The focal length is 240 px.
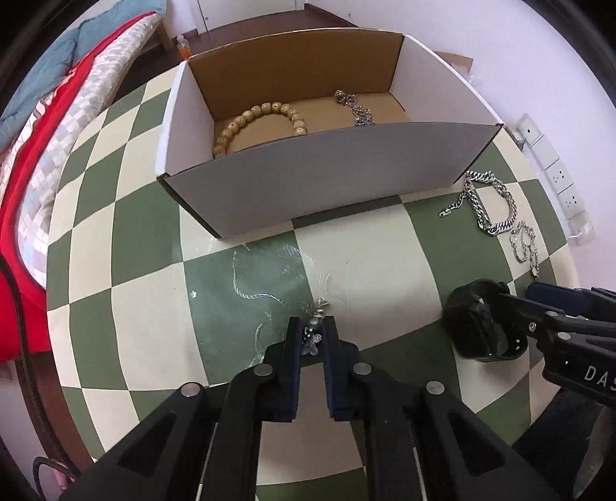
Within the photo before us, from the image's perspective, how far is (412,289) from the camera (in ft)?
0.43

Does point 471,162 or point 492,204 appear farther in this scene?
point 492,204

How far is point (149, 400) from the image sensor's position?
0.369 feet

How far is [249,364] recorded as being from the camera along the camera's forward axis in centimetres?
12.1

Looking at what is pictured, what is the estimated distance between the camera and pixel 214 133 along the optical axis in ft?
0.53

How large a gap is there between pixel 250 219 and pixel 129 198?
0.413 ft

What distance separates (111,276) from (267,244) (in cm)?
13.0

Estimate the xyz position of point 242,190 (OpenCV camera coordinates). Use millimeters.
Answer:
(-30, -32, 100)

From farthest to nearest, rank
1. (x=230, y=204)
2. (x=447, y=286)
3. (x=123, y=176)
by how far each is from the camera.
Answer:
(x=123, y=176), (x=447, y=286), (x=230, y=204)

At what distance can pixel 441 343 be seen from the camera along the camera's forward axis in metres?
0.12

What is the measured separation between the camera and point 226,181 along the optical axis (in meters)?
0.09

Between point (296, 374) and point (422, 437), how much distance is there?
52 millimetres

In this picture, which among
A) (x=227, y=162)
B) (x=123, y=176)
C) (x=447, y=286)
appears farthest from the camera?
(x=123, y=176)

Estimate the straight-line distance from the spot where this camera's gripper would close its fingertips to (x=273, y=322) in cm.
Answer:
2.0

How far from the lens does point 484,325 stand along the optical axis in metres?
0.09

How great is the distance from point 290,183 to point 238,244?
54mm

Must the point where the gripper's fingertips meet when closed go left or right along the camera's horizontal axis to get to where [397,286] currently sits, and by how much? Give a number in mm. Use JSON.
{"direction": "right", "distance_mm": 52}

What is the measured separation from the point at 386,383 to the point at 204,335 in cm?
10.4

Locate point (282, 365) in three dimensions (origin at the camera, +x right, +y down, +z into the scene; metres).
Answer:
(-0.011, 0.040, 0.085)

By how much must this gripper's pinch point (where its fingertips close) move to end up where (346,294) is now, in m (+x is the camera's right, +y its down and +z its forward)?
(0.021, -0.016, 0.000)

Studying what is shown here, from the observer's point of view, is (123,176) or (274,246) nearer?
(274,246)

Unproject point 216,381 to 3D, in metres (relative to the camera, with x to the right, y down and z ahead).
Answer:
(-0.054, 0.070, 0.118)

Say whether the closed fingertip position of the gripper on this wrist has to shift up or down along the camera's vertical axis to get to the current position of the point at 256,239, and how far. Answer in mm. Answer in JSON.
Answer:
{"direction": "up", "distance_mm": 48}

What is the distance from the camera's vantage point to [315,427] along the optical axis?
111 mm

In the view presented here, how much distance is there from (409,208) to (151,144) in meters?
0.23

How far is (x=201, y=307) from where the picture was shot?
0.425 ft

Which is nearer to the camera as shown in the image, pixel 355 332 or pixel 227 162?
pixel 227 162
